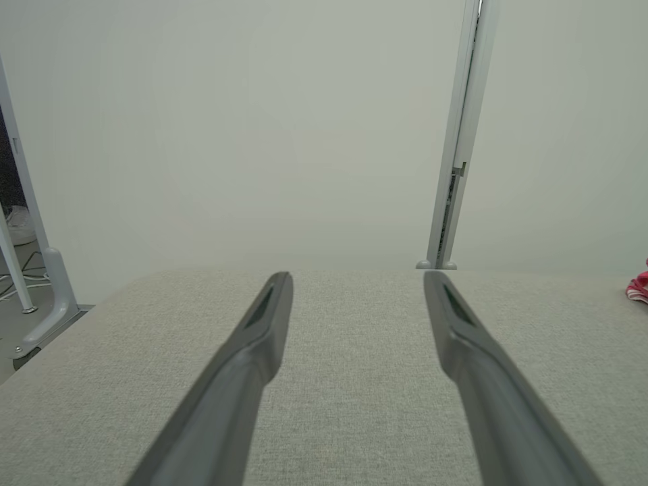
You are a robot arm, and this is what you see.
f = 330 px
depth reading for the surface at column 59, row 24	71 cm
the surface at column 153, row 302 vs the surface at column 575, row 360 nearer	the surface at column 575, row 360
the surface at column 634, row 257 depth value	84 cm
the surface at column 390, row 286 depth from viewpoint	45 cm
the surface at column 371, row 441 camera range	23 cm
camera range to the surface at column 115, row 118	78 cm
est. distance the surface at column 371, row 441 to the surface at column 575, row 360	23 cm
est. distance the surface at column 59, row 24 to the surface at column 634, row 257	152 cm
